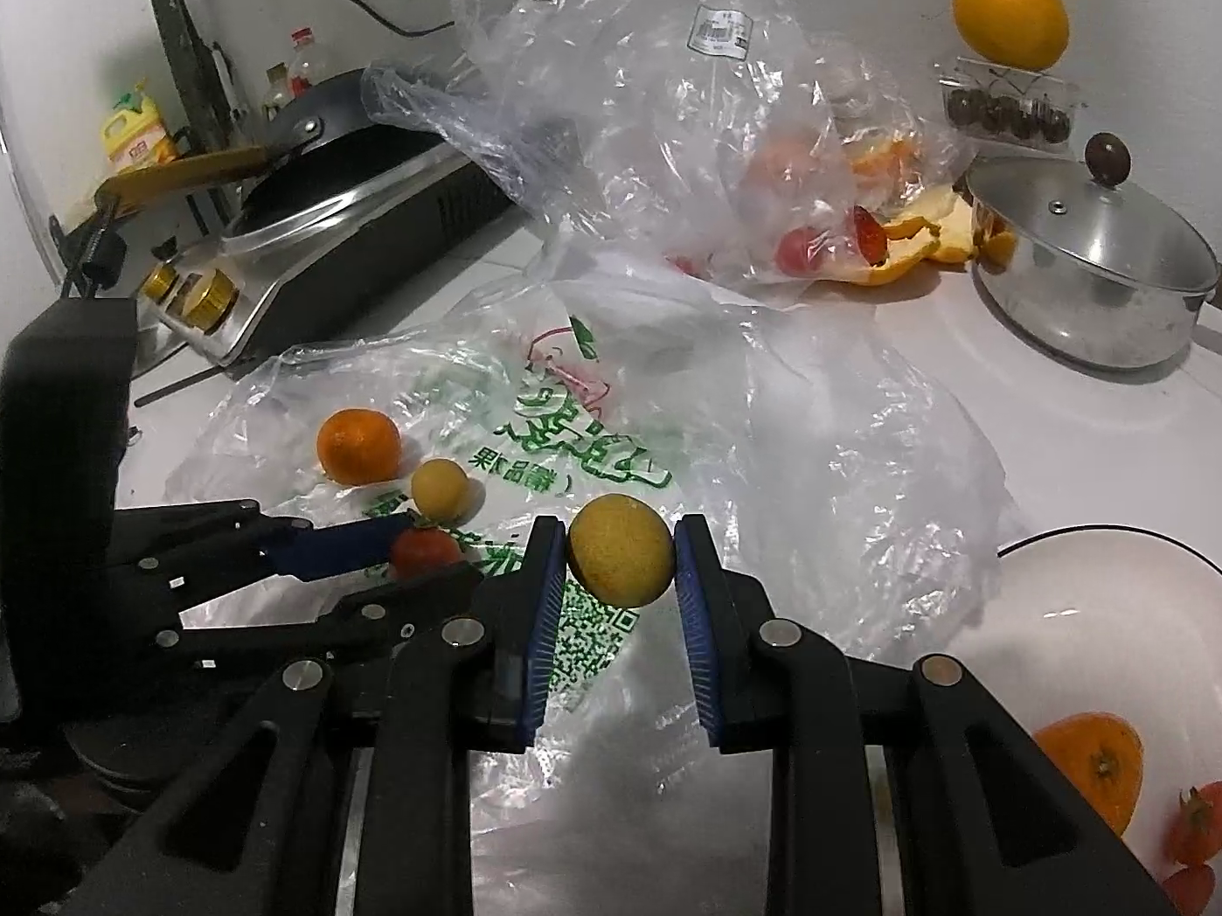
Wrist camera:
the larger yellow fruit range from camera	11.1 centimeters
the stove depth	31.5 centimeters
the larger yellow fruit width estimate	2.6 centimeters
